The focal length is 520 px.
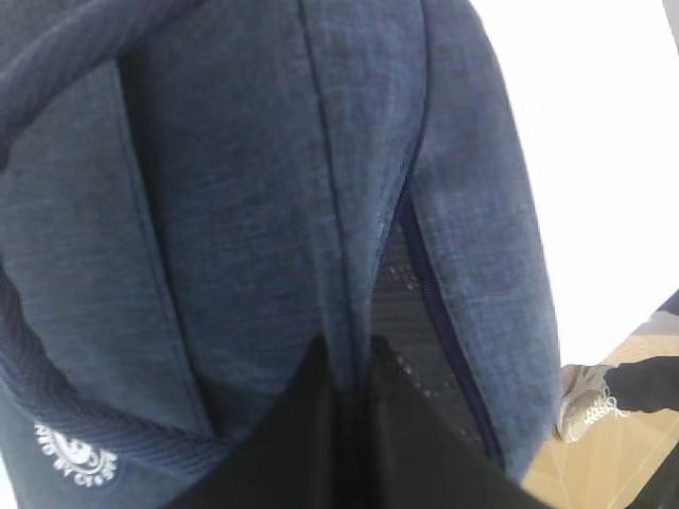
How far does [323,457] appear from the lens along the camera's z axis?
0.073m

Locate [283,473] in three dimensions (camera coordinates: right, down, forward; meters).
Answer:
(-0.007, 0.031, 0.068)

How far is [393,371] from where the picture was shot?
9.8 centimetres

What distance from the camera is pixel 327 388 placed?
0.303ft

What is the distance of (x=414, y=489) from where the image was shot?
64 mm

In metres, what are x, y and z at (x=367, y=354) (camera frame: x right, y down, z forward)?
(0.006, 0.023, 0.103)

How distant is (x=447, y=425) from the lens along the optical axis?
0.269ft

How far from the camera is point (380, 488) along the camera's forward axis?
2.72 inches

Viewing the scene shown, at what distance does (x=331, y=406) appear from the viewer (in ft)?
0.290

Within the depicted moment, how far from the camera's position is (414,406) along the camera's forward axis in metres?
0.087

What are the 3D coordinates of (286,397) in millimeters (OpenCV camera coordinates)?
(-9, 27, 89)

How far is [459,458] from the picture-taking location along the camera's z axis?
7.2 cm

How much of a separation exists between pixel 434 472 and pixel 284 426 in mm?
24

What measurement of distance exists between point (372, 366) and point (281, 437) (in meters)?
0.028
